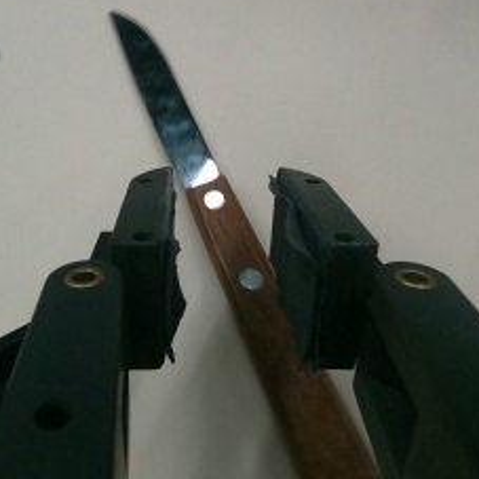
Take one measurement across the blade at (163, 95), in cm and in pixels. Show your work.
True size ≈ 1.4 cm
Endpoints: (146, 104), (178, 89)
Size in the image = √((178 − 146)² + (104 − 89)²) = 35 px
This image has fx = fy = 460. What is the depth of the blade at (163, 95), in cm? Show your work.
Distance from the camera = focal length × true size / size in the image = 460 × 1.4 / 35 = 18.4 cm
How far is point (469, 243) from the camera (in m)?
0.13
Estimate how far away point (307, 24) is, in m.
0.19
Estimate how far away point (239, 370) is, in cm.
11.9
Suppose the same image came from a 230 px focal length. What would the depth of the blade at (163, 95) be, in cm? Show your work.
Distance from the camera = focal length × true size / size in the image = 230 × 1.4 / 35 = 9.2 cm
